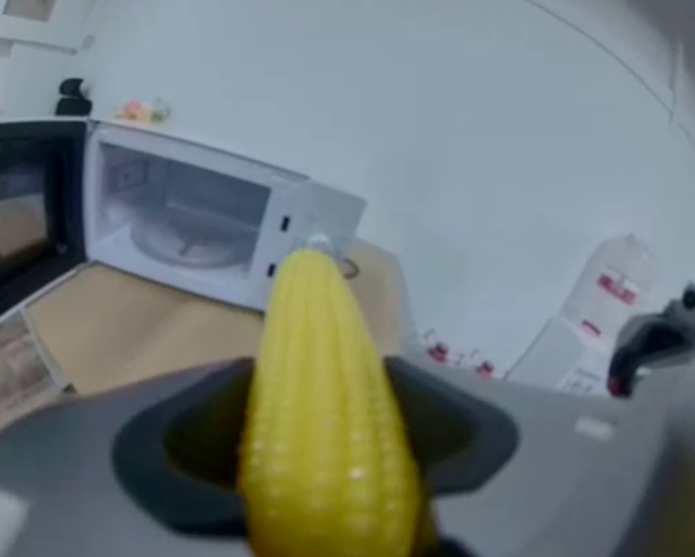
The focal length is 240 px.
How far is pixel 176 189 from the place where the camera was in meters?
0.472

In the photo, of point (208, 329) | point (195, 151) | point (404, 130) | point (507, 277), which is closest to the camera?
point (195, 151)

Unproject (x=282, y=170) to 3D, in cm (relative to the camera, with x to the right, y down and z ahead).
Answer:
(-8.2, -13.8, 27.6)

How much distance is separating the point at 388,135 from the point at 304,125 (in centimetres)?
36.0

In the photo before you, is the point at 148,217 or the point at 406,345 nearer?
the point at 148,217

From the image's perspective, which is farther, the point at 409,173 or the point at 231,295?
the point at 409,173

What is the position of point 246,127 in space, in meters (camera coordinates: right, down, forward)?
(-0.455, -0.687, 0.889)

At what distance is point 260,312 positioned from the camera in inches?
15.79

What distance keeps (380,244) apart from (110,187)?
0.936 meters

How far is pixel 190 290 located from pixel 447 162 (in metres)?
0.984

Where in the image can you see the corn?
(323, 424)

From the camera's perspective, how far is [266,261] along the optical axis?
0.341 metres

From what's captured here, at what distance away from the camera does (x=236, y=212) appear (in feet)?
1.753

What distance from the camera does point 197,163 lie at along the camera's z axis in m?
0.247

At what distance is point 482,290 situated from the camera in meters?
1.061

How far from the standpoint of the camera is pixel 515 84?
27.85 inches

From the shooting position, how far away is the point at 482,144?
82.8cm

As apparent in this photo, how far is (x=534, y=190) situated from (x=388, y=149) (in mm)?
666

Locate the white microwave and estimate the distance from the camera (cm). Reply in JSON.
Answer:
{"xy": [206, 227], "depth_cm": 47.6}
